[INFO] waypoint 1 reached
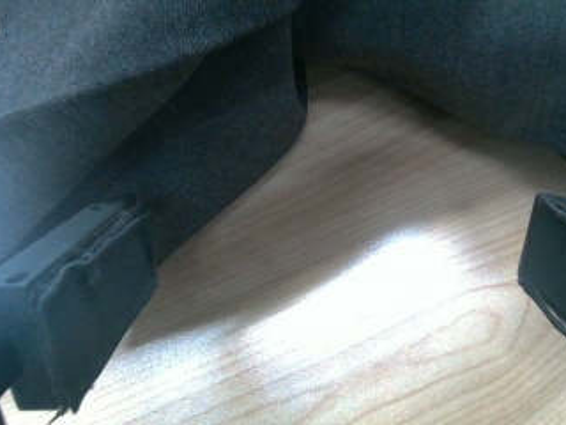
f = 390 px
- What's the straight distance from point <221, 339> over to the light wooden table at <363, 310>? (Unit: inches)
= 1.8
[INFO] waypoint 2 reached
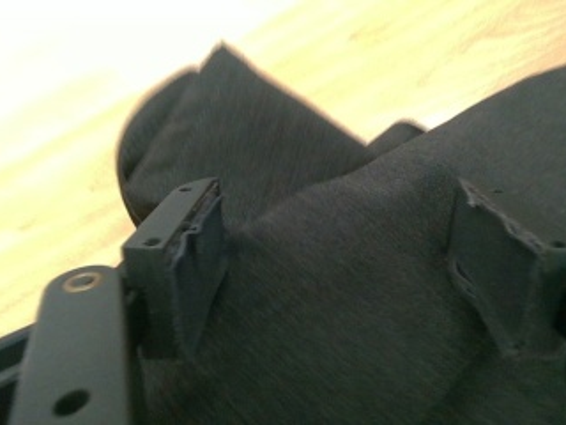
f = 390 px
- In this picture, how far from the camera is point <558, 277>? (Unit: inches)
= 2.7
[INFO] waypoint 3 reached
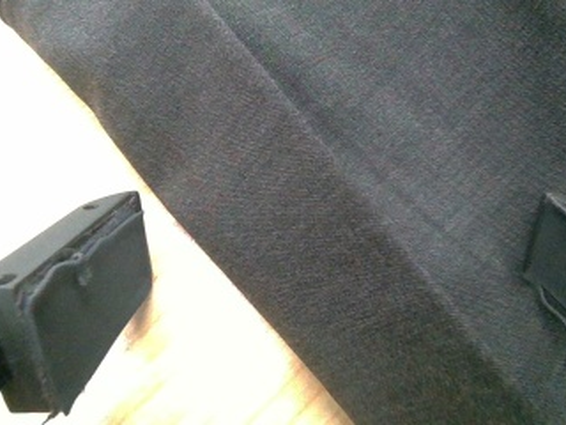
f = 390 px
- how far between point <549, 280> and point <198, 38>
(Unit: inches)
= 4.1
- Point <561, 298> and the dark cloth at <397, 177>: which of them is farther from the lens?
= dark cloth at <397, 177>
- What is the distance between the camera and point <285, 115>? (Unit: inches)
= 3.6
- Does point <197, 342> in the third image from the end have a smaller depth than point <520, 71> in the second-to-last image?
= Yes
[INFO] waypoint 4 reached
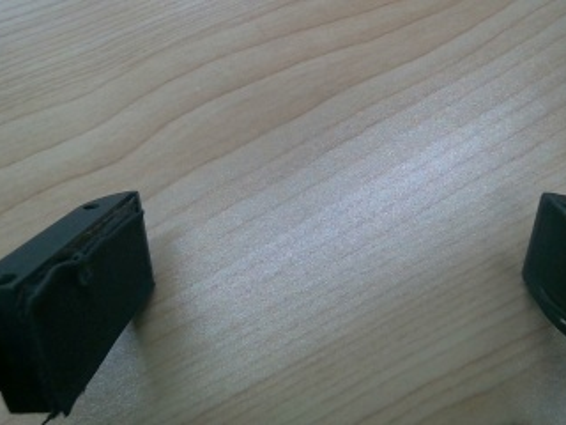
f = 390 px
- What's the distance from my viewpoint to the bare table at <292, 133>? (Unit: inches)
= 4.4
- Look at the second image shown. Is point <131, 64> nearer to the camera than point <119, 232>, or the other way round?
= point <119, 232>
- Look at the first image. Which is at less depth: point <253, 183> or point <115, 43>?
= point <115, 43>
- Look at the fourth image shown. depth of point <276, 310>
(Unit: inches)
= 3.7
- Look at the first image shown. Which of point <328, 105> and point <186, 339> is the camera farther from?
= point <328, 105>
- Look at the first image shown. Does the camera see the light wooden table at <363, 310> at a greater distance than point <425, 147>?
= No
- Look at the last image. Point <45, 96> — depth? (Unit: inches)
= 4.8
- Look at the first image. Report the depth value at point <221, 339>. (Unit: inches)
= 4.9
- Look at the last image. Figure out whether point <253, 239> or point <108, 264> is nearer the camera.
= point <108, 264>
